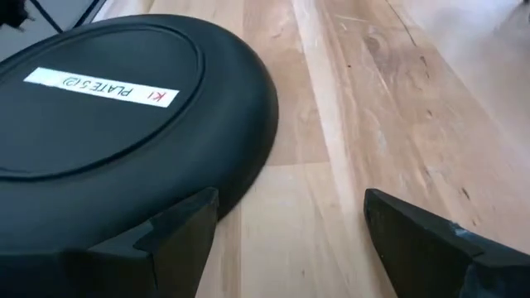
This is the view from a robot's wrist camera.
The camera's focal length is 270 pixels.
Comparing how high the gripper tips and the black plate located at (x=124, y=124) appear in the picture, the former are lower.
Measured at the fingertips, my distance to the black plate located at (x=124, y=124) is 0.08 metres.
